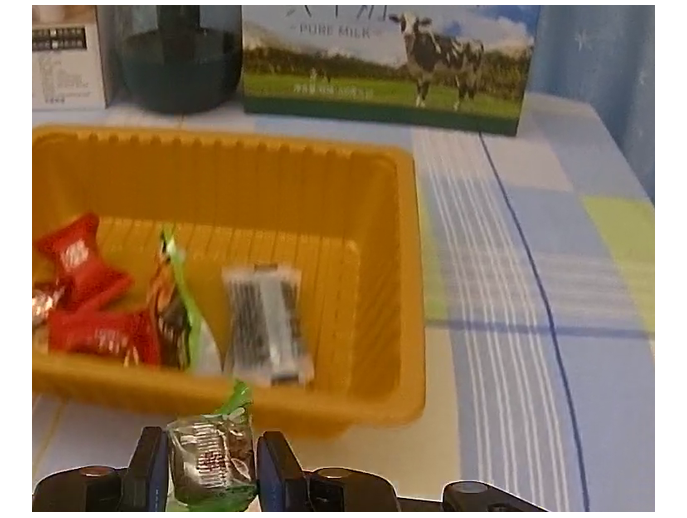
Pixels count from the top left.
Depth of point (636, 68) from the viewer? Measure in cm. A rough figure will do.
71

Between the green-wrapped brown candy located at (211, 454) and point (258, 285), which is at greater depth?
point (258, 285)

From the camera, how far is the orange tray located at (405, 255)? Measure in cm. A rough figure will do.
34

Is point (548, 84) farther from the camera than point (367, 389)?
yes

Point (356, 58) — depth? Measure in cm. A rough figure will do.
57

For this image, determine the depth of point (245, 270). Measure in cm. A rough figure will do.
38

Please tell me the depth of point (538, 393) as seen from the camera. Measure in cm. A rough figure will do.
36

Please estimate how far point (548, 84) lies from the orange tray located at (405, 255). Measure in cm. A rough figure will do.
53

